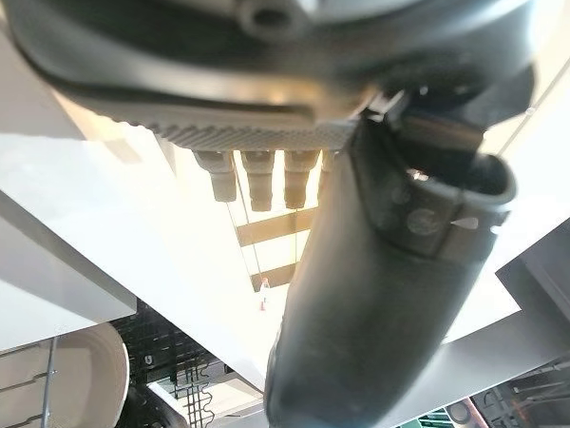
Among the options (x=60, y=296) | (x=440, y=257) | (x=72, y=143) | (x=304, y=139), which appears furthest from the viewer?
(x=60, y=296)

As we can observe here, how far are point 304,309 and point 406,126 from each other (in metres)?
0.049

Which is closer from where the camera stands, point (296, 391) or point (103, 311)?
point (296, 391)

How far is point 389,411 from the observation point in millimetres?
81

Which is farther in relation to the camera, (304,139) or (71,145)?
(71,145)

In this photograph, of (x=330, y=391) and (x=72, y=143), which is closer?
(x=330, y=391)

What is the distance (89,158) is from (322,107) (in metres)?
0.108

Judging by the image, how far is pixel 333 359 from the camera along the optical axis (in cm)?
7.5

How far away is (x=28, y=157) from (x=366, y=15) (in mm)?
131

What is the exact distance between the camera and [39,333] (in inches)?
11.34

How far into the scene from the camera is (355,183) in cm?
5.7

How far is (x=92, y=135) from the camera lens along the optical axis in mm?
116

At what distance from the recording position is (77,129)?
0.360ft

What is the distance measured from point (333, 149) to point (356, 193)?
0.026m

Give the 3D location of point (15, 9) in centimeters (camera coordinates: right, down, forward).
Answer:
(-4.0, -3.1, 4.5)

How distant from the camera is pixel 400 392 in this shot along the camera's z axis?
3.01 inches

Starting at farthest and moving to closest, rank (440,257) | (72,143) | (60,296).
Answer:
(60,296) > (72,143) > (440,257)

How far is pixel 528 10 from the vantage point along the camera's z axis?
4.2 cm

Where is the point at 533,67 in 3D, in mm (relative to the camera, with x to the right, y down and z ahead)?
(44, -26, 51)

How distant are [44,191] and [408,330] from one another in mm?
152

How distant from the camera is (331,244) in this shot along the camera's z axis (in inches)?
2.50

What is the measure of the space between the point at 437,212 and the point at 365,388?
0.184 ft

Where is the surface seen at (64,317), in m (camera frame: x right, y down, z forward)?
(-0.205, 0.096, 0.273)
